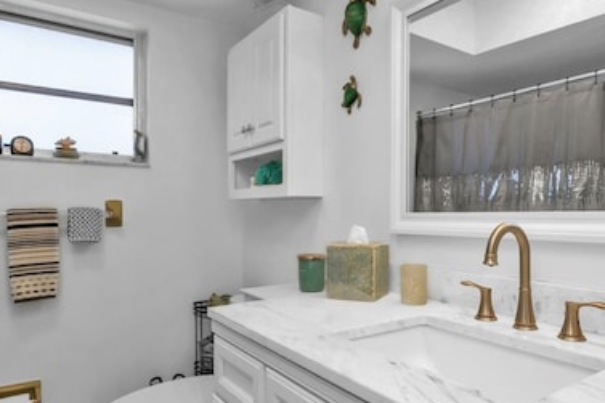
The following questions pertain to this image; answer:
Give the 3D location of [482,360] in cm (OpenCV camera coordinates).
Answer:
(42, 37, 96)

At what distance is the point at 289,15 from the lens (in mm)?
1832

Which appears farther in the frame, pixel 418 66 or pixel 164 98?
pixel 164 98

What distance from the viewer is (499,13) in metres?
1.19

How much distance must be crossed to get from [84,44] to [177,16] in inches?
18.2

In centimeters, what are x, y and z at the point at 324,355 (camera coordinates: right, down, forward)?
(4, 30, 82)

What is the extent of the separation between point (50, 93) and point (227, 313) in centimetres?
162

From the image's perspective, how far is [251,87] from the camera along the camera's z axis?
78.8 inches

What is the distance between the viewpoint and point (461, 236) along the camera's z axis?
1.23 metres

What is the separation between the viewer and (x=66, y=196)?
84.1 inches

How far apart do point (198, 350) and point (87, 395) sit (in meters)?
0.52

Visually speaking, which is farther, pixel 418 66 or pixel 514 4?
pixel 418 66

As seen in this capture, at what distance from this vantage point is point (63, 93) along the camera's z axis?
7.43 ft

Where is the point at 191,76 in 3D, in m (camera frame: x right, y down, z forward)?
(-0.56, -0.64, 2.44)

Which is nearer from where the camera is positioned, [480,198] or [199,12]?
[480,198]

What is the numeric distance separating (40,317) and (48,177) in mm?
620

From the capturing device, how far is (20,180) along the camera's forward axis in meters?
2.06

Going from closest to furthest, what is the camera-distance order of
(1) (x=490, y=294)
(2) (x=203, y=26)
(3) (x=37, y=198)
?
(1) (x=490, y=294)
(3) (x=37, y=198)
(2) (x=203, y=26)

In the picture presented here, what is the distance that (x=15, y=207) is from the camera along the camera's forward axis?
2037mm

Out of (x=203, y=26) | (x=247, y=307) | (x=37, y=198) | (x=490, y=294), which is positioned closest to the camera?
(x=490, y=294)

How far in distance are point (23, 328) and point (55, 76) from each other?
45.6 inches

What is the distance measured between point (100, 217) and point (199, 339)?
2.57 ft

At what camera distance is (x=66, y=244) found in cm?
212
